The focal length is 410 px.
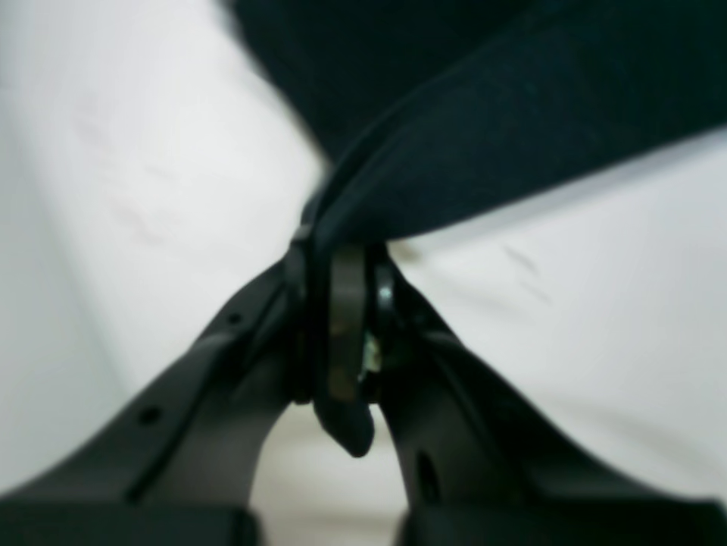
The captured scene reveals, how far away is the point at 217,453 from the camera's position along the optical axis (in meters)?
0.067

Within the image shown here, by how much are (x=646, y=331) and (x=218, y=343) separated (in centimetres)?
17.9

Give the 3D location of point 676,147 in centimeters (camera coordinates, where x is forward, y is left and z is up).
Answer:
(15.5, -11.2, 4.5)

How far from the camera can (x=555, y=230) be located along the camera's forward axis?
195mm

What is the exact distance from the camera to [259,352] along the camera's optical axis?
0.078m

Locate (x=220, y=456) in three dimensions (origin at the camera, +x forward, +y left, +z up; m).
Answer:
(0.069, 0.025, -0.031)

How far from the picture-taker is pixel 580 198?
186mm

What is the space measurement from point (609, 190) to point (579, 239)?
2.3 centimetres

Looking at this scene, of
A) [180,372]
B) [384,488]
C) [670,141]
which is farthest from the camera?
[384,488]

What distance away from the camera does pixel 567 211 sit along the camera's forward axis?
0.625 feet

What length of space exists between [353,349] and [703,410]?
16.5cm

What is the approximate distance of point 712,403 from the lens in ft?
0.559

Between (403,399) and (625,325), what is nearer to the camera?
(403,399)

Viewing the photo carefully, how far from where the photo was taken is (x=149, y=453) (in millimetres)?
52

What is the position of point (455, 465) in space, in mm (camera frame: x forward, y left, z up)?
(67, -15, -31)

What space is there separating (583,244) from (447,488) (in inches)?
5.99

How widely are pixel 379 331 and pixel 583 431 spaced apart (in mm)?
163

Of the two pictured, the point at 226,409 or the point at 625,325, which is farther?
the point at 625,325

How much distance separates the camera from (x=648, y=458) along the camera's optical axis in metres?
0.188

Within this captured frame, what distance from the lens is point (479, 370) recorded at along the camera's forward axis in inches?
2.85

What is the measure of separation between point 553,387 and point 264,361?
17.4 centimetres

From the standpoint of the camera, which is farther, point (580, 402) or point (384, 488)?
point (384, 488)

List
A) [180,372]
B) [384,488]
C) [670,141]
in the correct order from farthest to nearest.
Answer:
[384,488] → [670,141] → [180,372]
